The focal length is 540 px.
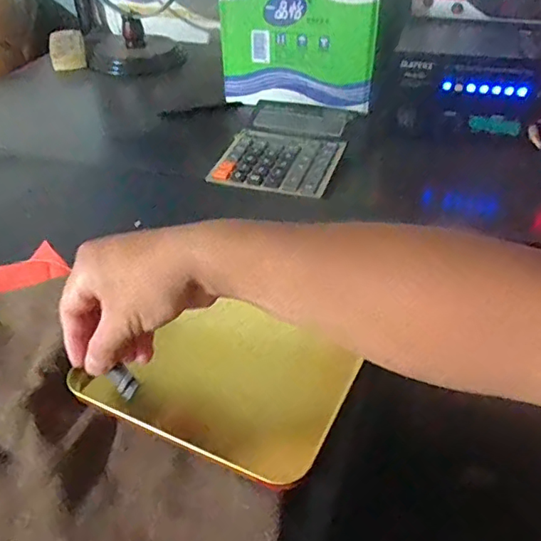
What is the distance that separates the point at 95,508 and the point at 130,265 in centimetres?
15.6

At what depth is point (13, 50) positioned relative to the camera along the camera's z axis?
3.569ft

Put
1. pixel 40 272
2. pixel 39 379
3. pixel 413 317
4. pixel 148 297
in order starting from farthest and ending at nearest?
pixel 40 272, pixel 39 379, pixel 148 297, pixel 413 317

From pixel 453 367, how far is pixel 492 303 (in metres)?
0.05

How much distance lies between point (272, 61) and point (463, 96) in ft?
0.97

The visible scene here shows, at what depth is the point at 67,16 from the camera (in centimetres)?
119.1

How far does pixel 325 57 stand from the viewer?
0.81m

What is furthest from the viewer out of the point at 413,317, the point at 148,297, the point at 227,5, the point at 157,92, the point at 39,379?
the point at 157,92

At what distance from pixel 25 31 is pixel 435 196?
0.90 meters

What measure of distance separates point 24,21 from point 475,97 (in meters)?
0.92

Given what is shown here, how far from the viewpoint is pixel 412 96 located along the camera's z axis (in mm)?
743

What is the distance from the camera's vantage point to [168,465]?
364 mm

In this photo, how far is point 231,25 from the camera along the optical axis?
0.82m

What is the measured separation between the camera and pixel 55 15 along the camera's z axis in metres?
1.17

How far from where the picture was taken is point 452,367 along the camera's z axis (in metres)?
0.31

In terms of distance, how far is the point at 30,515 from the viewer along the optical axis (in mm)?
331

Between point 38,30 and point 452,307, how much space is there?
116.4cm

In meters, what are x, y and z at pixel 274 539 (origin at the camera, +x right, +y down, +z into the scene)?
(0.002, 0.160, 0.319)

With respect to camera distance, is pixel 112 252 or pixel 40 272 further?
pixel 40 272

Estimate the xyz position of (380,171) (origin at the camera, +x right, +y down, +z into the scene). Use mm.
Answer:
(164, -148, 799)

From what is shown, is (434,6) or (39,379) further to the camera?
(434,6)

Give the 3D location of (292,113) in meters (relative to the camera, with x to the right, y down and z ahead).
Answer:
(0.032, -0.230, 0.788)

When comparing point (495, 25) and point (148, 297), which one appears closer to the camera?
point (148, 297)
